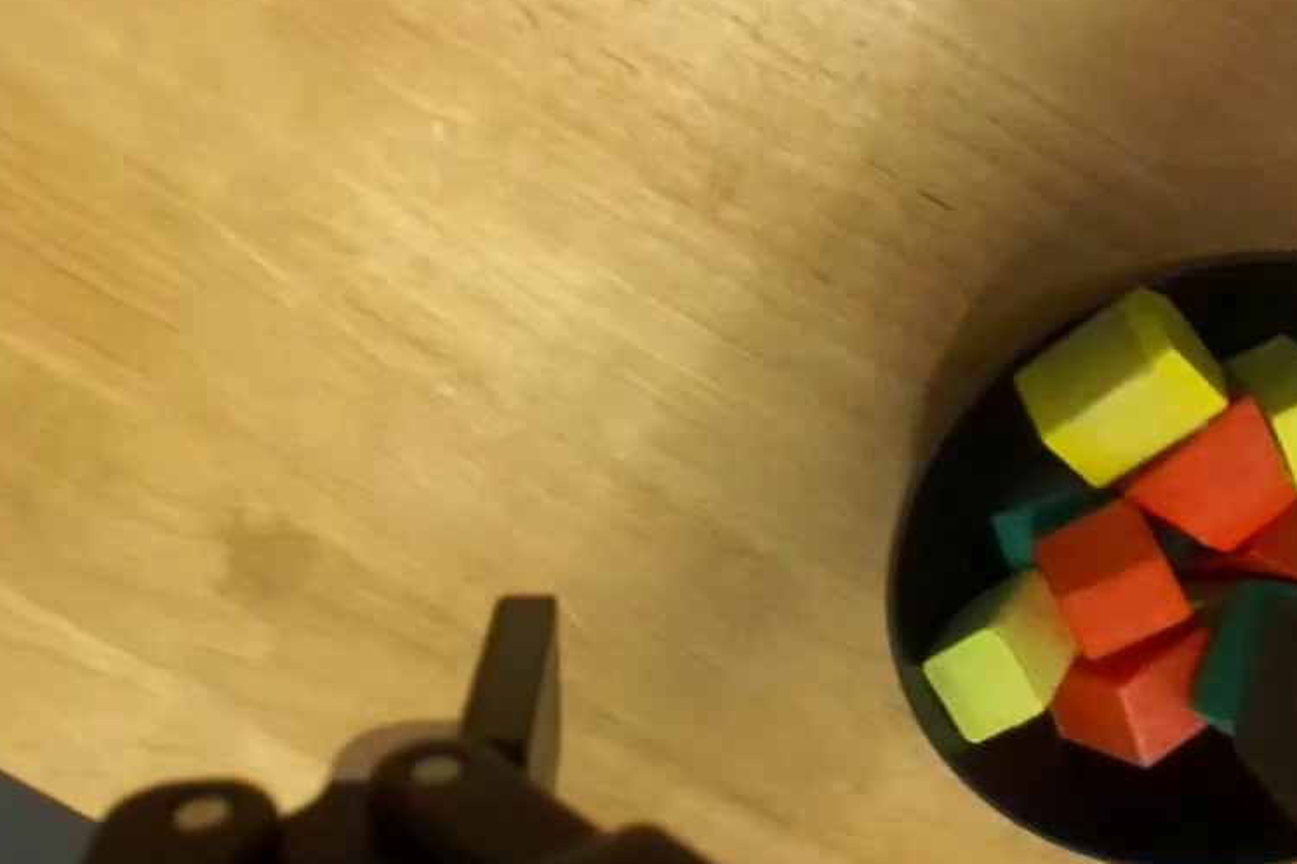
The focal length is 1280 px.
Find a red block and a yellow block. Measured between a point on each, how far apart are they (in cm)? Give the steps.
Red block: at (1101, 562), depth ≈ 33.7 cm
Yellow block: at (1124, 388), depth ≈ 32.2 cm
Gap in the image plane ≈ 4.4 cm
Depth gap = 33.7 − 32.2 = 1.5 cm
Distance = √(gap in the image plane² + depth gap²) = √(4.4² + 1.5²) = 4.6 cm
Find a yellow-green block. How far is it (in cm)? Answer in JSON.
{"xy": [1285, 379], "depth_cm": 33.6}
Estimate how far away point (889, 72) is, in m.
0.348
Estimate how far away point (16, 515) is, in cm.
42.3
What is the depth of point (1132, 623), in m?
0.339
